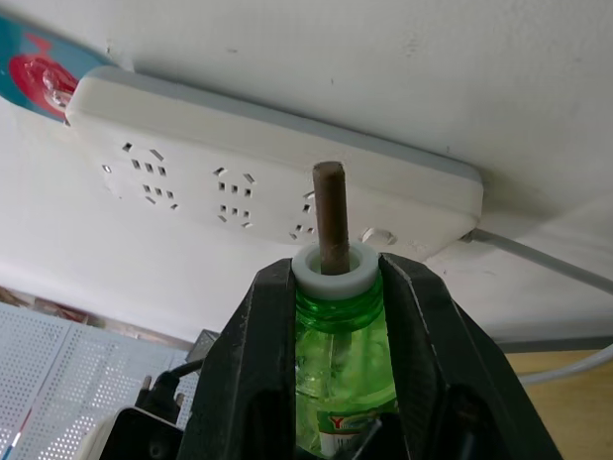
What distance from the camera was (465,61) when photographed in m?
0.138

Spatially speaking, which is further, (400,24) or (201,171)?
(201,171)

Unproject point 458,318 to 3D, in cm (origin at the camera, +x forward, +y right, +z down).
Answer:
(6.8, 2.7, 1.6)

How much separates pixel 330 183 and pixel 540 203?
0.514 feet

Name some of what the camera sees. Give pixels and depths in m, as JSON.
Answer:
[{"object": "wick", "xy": [330, 213], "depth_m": 0.087}]

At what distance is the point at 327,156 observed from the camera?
16.7 centimetres

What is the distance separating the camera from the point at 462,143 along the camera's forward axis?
17.1cm

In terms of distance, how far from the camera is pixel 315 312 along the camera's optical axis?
9.2cm

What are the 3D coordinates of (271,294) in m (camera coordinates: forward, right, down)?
(0.077, -0.007, 0.013)

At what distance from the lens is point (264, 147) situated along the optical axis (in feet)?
0.556

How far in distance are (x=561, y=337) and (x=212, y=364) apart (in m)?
0.339

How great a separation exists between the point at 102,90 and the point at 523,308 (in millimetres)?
321

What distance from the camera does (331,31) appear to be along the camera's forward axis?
0.140 m

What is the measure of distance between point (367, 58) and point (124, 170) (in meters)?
0.140

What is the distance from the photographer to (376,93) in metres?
0.160

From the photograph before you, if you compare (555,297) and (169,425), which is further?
(555,297)

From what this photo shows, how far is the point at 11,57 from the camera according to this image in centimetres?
18.9

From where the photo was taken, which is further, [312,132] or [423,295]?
[312,132]
